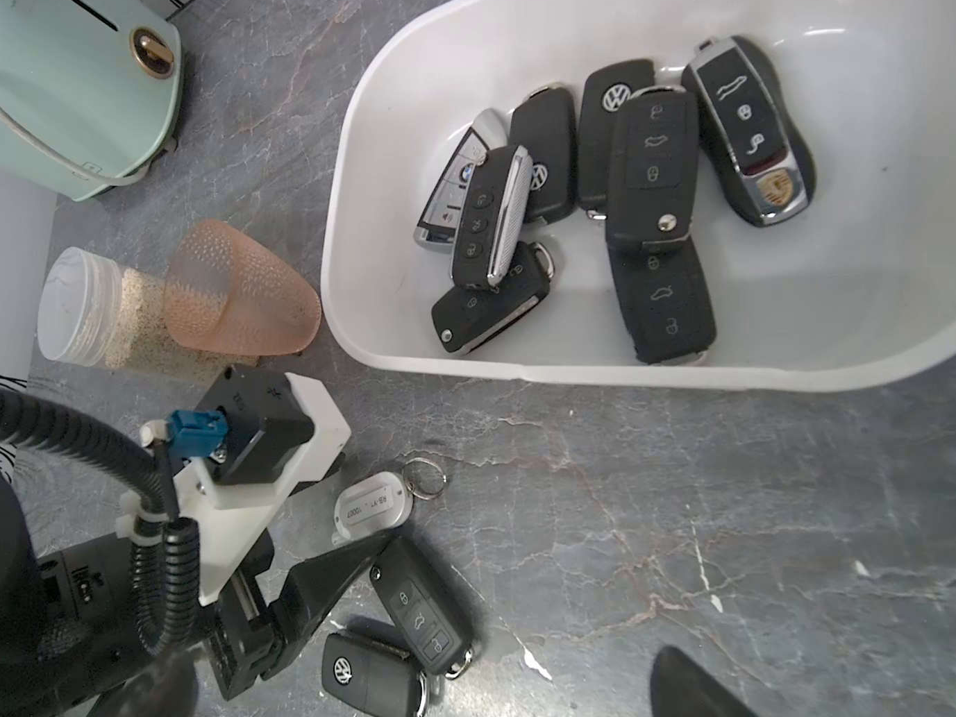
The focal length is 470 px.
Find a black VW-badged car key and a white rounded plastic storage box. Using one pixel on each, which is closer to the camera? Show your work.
Black VW-badged car key: at (542, 130), depth ≈ 23.6 cm
White rounded plastic storage box: at (926, 72), depth ≈ 17.0 cm
Compare the depths: 17.0 < 23.6
Closer to the camera: white rounded plastic storage box
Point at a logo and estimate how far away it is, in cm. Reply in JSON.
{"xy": [616, 95], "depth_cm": 21.8}
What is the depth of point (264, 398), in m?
0.16
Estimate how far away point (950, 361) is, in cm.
16.2
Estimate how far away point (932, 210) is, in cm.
16.6
